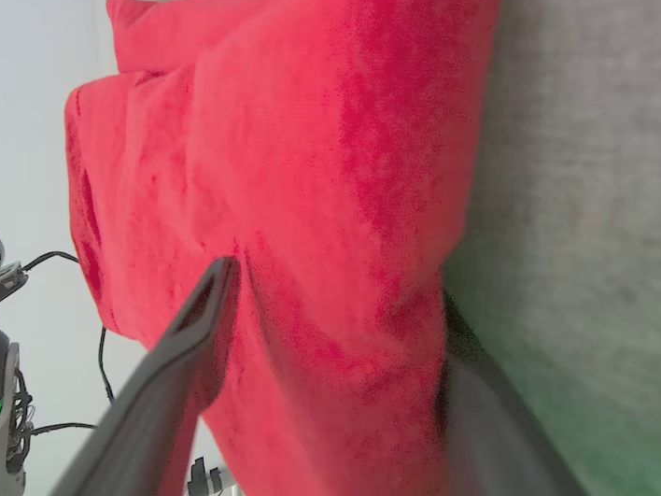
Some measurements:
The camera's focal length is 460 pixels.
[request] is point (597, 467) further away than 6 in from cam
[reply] no
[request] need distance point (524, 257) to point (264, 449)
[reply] 9.9 cm
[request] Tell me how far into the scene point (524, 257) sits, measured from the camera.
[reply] 7.3 cm
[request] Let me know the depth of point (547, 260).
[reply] 6.9 cm
